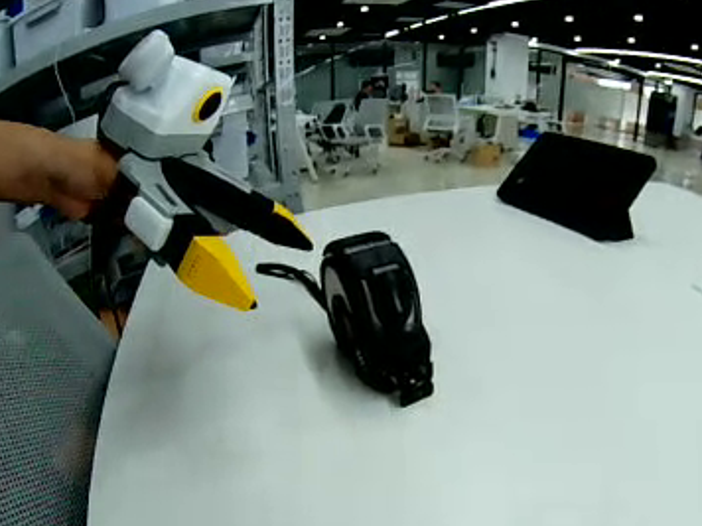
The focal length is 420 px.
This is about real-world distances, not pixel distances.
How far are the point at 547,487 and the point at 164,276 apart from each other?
478mm

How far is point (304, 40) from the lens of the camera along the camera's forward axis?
544.7 centimetres

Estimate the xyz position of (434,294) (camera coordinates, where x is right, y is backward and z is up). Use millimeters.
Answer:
(74, -363, -28)

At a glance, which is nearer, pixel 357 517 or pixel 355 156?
pixel 357 517

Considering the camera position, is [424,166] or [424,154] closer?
[424,166]

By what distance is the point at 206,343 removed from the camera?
33.4cm

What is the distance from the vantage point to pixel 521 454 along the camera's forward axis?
192 millimetres

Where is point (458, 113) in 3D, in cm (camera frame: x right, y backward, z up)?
(107.6, -430.3, 168.4)

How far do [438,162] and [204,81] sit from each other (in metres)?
4.123

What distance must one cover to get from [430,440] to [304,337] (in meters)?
0.141

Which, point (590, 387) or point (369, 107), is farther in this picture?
point (369, 107)

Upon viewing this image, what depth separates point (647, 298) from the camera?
0.327m

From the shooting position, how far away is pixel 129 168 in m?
0.222

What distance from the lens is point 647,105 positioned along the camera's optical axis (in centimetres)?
433.5

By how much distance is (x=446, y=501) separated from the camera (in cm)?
17.3

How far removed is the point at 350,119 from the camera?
4.058 m

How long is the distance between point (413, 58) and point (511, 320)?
5847 millimetres
